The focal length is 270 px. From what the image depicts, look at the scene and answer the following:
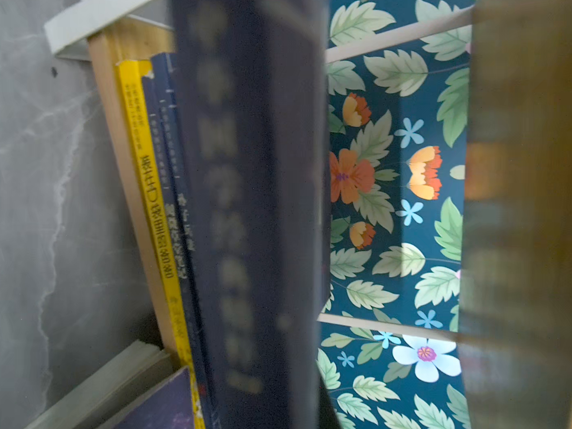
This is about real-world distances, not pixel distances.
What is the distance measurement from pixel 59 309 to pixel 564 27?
22.1 centimetres

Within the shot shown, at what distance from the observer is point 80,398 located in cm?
13.9

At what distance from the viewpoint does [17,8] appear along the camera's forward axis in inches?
4.37

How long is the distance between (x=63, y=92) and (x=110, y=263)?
0.087 m

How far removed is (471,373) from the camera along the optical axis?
0.224 meters

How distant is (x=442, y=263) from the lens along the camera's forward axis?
0.365 metres

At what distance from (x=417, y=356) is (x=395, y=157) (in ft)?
0.914

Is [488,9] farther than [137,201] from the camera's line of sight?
Yes

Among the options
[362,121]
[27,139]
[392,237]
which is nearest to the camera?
[27,139]

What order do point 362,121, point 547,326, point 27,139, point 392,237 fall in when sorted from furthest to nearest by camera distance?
point 392,237 → point 362,121 → point 27,139 → point 547,326

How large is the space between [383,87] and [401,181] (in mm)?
110

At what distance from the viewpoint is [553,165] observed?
0.090 meters

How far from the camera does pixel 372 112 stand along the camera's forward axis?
1.103ft

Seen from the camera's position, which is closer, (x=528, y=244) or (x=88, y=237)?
(x=528, y=244)

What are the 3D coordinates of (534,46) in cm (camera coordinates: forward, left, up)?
(10.0, -9.2, 5.9)

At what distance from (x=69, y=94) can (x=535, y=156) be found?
0.677 feet

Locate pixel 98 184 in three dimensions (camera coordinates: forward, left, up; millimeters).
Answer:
(147, 103, 16)

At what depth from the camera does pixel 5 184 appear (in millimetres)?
112

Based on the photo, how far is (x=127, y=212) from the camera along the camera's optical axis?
164mm

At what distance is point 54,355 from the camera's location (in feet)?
0.437

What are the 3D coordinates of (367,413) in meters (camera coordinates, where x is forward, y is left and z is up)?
(0.071, -0.020, -0.045)

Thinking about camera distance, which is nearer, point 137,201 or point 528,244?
point 528,244

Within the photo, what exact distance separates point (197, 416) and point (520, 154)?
20.3cm
